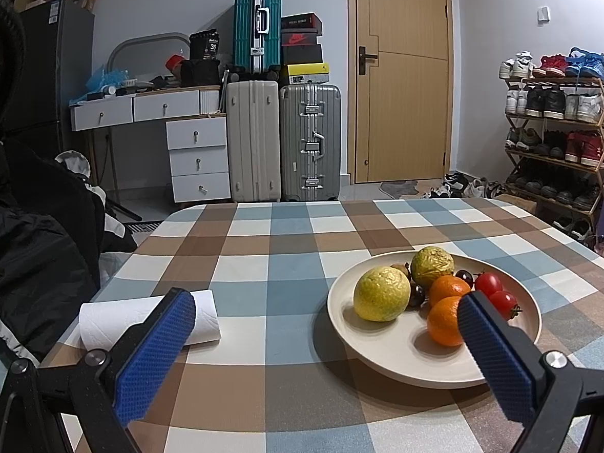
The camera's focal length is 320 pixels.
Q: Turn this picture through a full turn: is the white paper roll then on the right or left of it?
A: left
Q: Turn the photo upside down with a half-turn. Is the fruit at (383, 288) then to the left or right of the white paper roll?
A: left
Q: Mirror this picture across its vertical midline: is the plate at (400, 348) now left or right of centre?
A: left
